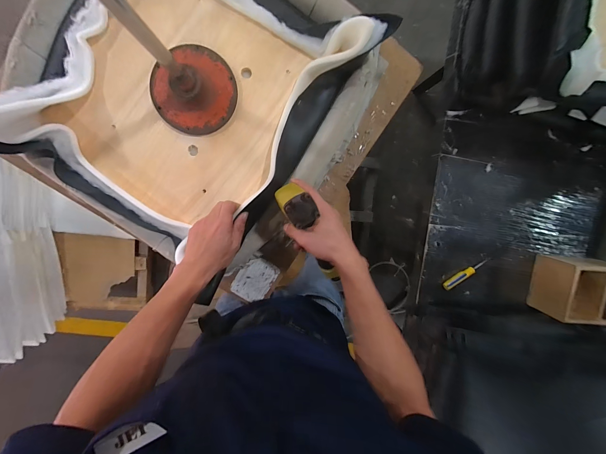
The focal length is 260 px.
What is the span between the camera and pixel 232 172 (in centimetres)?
49.5

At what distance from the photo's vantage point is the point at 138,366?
1.098 feet

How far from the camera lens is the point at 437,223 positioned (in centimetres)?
91.0

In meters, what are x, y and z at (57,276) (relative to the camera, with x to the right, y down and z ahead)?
(-1.320, 0.263, 1.417)

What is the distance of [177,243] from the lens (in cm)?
49.2

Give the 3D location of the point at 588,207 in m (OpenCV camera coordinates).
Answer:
(1.102, -0.076, 1.018)

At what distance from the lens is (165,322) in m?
0.37

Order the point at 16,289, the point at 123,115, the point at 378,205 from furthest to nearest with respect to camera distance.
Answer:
the point at 378,205, the point at 16,289, the point at 123,115

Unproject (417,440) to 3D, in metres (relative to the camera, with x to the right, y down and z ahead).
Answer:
(0.126, 0.235, 0.290)

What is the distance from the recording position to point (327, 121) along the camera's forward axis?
0.49m

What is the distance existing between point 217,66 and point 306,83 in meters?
0.16

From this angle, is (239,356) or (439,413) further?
(439,413)

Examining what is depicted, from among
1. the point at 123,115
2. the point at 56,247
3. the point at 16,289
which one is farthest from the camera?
the point at 56,247

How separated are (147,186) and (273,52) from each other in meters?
0.34

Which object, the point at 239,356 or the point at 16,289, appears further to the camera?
the point at 16,289

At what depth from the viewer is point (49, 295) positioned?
138.0 centimetres

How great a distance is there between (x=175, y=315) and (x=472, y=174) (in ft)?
3.19

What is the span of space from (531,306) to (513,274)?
0.12 m

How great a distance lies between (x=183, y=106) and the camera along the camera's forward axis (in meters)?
0.46

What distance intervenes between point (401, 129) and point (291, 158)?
1546mm

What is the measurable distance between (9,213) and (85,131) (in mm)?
1113

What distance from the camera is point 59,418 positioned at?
11.48 inches
